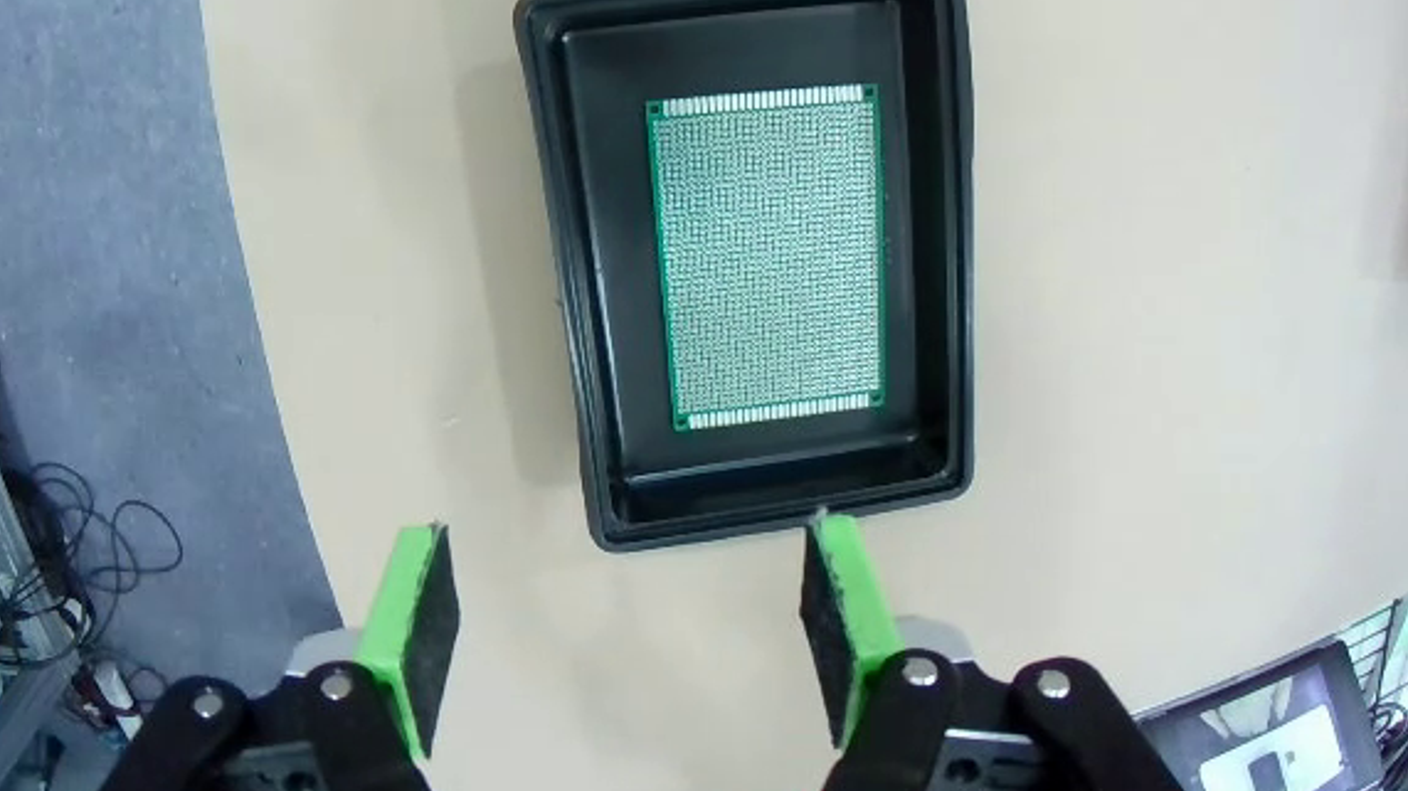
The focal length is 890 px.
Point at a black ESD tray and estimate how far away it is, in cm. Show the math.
Location: (615, 43)
Edges: (557, 272), (970, 213)
Size in pixels = sqrt((970 - 557)^2 + (272 - 213)^2) = 417 px
Actual size ≈ 13.3 cm
Distance from the camera = focal length * actual size / size in pixels = 890 * 13.3 / 417 = 28.4 cm
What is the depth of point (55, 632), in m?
1.211
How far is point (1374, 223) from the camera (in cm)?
31.4
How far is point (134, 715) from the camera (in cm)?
141.5
